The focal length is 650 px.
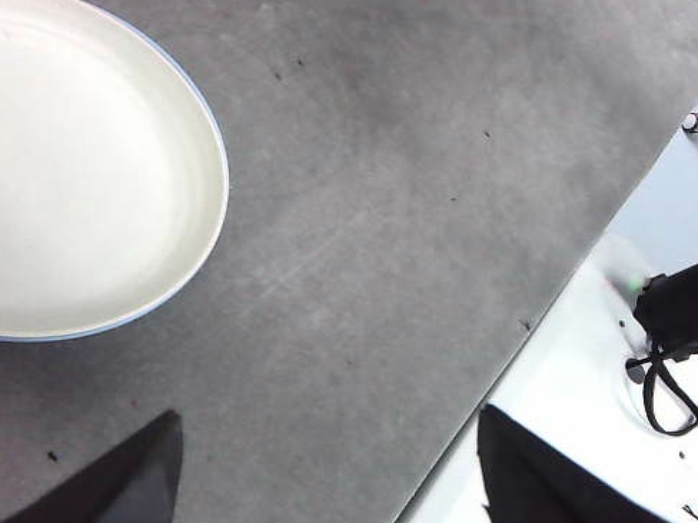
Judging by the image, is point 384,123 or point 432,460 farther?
point 384,123

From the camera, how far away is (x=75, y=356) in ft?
1.041

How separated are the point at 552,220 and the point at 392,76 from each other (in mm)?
172

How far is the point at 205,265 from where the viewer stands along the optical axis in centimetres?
37.1

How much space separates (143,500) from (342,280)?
31.3 centimetres

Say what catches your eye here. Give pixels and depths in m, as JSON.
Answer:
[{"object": "white plate", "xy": [23, 157], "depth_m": 0.323}, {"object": "blue plate", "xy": [172, 292], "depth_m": 0.300}]

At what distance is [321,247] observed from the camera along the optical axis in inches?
16.20

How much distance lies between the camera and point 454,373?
1.391 ft

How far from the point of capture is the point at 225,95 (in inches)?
16.47

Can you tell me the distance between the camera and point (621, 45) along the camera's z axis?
0.685 meters

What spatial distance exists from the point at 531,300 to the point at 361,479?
19.8 cm

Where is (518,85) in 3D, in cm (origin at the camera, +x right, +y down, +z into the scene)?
(14.8, -15.5, 57.6)

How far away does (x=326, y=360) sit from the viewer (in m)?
0.383

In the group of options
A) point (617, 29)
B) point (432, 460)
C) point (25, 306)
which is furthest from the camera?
point (617, 29)

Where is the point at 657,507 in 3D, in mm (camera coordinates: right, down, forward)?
(216, 173, 461)

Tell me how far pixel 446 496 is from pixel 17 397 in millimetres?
242

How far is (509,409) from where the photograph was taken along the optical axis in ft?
1.424

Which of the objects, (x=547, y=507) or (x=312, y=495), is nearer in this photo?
(x=547, y=507)
